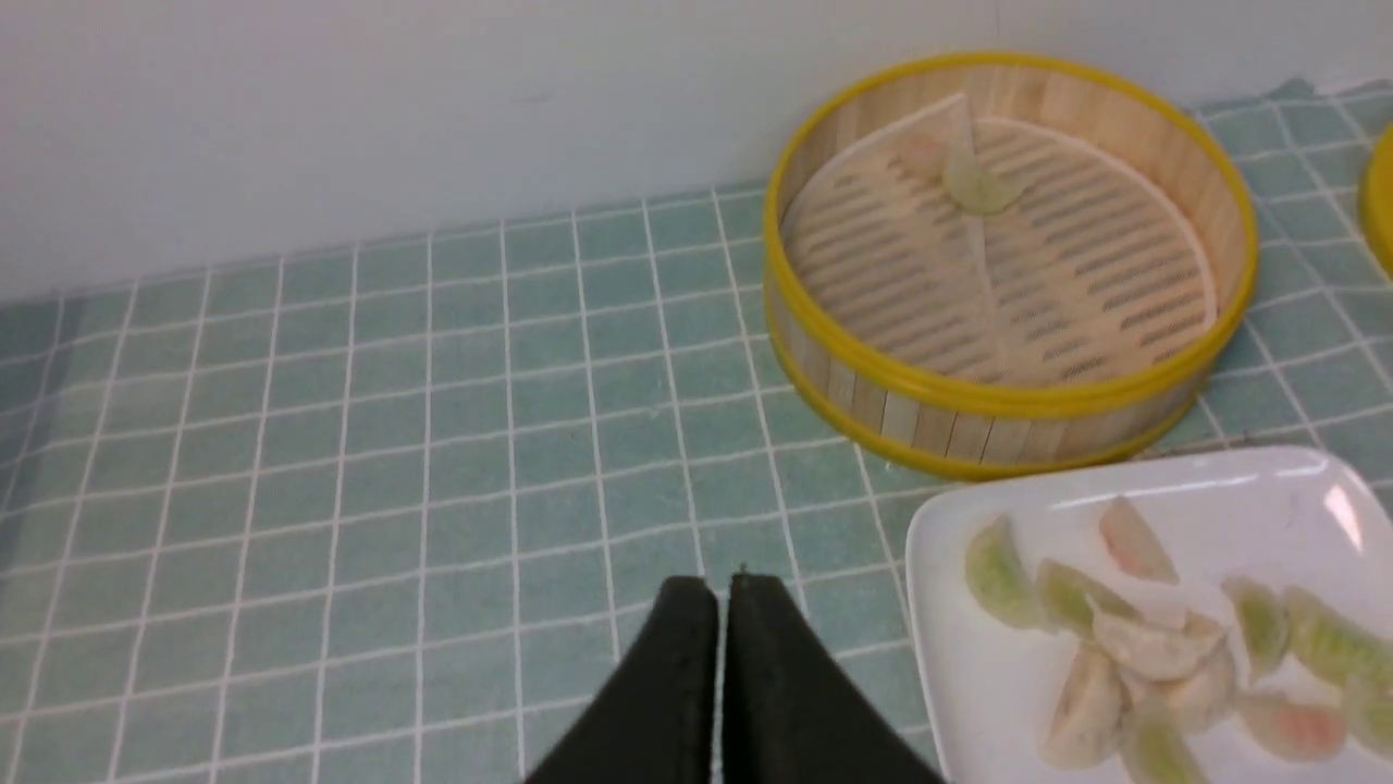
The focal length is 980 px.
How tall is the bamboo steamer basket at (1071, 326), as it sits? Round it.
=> 0.07 meters
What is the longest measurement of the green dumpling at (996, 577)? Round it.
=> 0.05 meters
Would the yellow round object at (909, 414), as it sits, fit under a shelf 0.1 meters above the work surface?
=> Yes
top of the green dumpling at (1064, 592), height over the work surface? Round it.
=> 0.03 meters
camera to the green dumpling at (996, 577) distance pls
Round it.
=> 0.46 meters
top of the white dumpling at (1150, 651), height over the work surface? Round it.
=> 0.04 meters
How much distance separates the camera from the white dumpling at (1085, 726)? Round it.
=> 0.42 meters
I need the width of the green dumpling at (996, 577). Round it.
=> 0.03 meters
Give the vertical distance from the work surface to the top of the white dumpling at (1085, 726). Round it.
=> 0.03 meters
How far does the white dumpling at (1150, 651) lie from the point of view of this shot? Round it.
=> 0.42 meters
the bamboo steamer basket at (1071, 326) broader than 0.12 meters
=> Yes
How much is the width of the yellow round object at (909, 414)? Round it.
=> 0.25 meters
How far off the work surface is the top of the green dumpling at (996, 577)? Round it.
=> 0.03 meters
